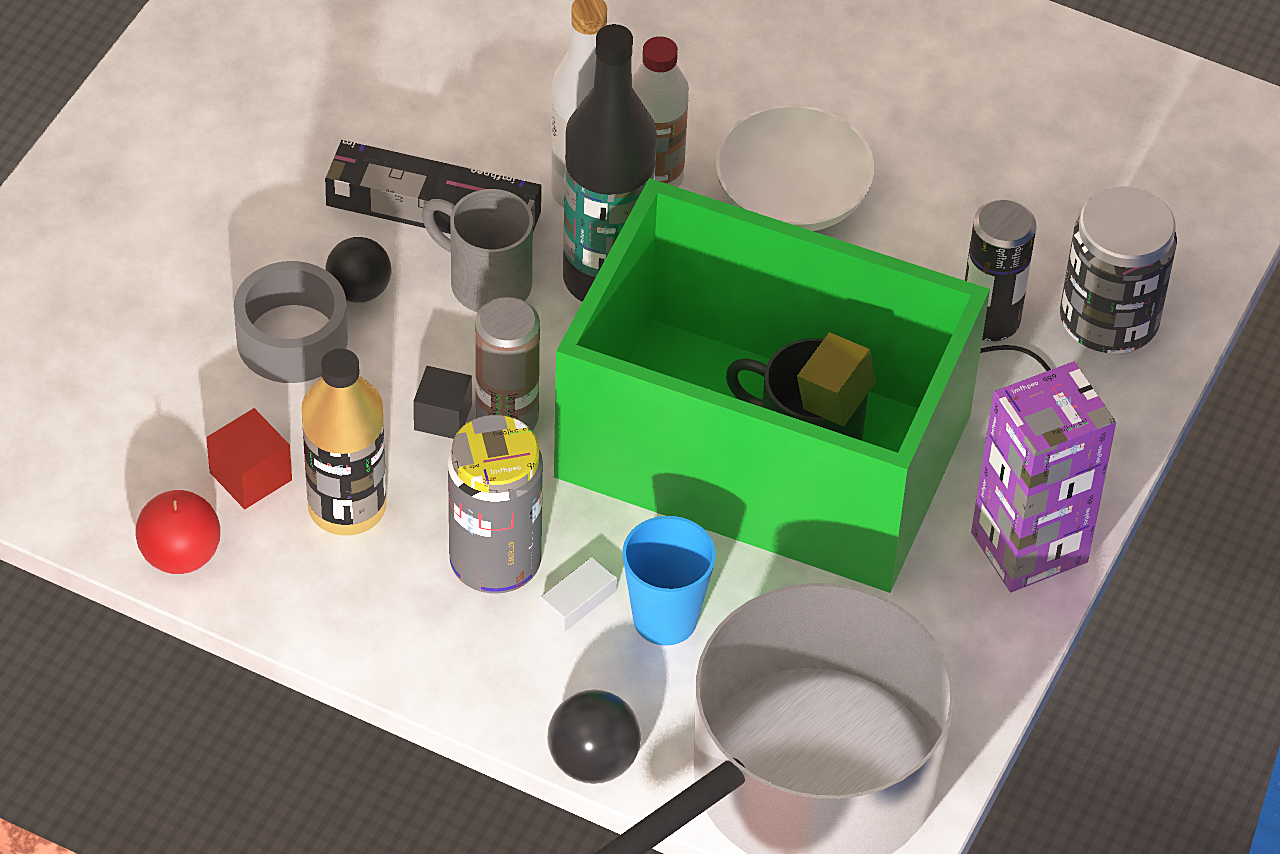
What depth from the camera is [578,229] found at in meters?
3.402

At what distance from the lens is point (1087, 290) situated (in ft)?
11.152

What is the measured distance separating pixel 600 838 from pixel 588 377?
1.015 metres

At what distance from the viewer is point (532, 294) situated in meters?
3.477

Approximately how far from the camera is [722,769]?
3.050 m

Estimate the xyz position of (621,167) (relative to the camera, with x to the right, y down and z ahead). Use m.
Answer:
(-0.015, -0.215, 3.325)

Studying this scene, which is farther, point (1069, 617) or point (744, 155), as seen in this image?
point (744, 155)

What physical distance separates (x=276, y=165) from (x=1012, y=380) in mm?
681

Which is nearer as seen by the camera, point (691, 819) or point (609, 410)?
point (691, 819)

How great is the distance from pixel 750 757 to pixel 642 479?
26.5 cm

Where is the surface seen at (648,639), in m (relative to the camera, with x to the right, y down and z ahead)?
(0.007, 0.172, 3.257)

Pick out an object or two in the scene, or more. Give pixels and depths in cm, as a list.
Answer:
- pot (812, 727): 320.9 cm
- box (409, 185): 349.8 cm

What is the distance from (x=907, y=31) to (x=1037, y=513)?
634 millimetres

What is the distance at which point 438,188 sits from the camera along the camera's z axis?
349.7cm

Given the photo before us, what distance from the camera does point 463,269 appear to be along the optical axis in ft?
11.246

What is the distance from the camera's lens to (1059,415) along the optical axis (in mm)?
3169

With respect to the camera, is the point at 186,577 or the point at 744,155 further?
the point at 744,155

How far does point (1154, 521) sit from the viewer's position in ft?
14.440
